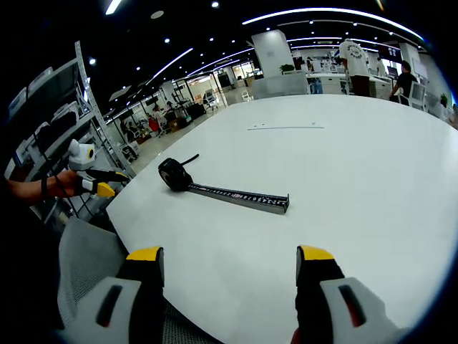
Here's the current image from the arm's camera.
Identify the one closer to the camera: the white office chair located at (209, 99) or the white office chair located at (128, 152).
The white office chair located at (128, 152)
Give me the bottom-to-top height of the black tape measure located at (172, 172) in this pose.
7.5 centimetres
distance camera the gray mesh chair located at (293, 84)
91.2 centimetres
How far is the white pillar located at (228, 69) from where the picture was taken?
514.7 centimetres
